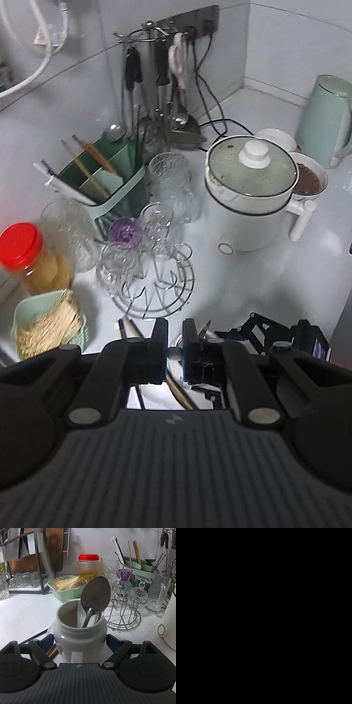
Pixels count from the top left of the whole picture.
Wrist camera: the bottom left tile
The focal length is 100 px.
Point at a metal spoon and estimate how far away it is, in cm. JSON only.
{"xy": [95, 598], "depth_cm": 11.4}
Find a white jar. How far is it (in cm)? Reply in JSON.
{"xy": [80, 636], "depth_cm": 10.4}
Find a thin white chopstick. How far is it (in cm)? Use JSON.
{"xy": [118, 551], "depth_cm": 30.9}
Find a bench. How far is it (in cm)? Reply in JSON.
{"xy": [10, 612], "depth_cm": 33.5}
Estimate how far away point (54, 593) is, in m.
0.375
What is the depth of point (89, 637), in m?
0.106
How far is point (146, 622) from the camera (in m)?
0.284
